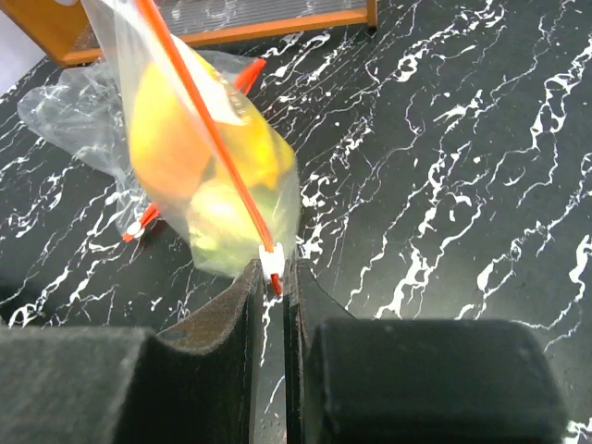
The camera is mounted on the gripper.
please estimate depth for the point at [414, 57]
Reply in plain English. From the lens, the point at [414, 57] is about 435 millimeters away.
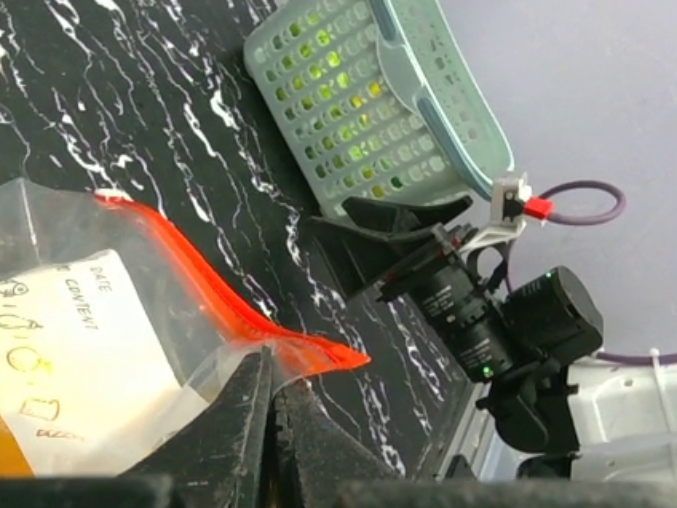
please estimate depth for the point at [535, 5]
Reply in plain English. From the lens, the point at [535, 5] is about 753 millimeters away.
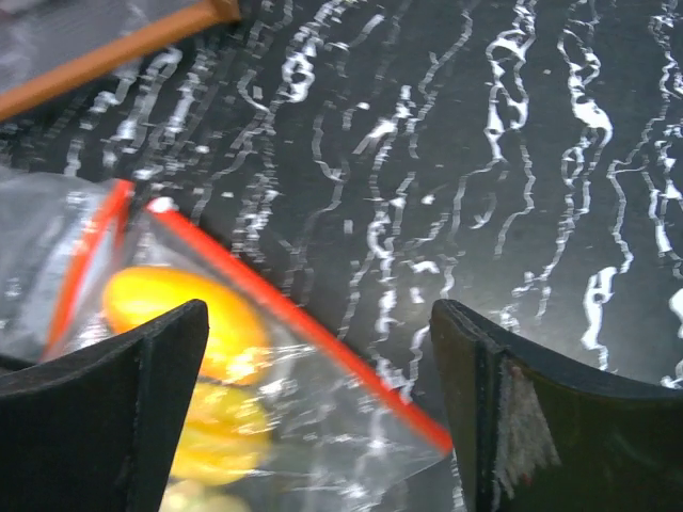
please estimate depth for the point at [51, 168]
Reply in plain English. From the lens, the point at [51, 168] is about 377 millimeters away.
